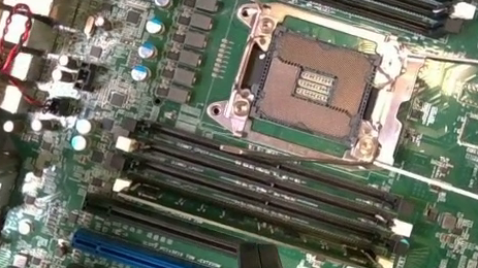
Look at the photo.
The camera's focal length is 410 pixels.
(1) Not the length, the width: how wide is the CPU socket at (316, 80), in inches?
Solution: I'd estimate 2.3 inches.
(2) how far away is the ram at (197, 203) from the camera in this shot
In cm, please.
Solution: The depth is 21.9 centimetres.
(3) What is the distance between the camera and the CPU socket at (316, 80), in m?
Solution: 0.223 metres.
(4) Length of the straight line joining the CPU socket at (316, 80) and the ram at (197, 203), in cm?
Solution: That's roughly 9.3 centimetres.
